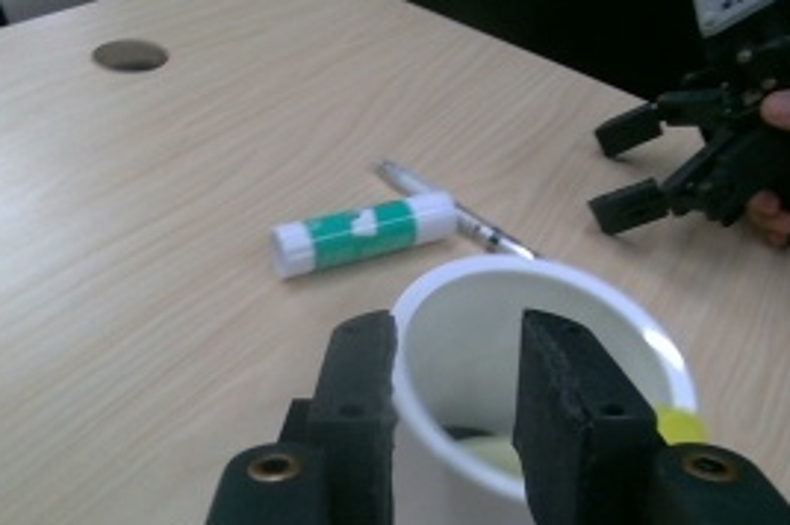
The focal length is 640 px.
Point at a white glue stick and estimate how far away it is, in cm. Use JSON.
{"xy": [346, 237], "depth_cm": 31.3}
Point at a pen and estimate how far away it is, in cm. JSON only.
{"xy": [411, 184], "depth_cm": 37.4}
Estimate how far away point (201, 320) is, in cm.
29.4
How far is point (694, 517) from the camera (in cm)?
6.4
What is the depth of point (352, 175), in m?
0.39
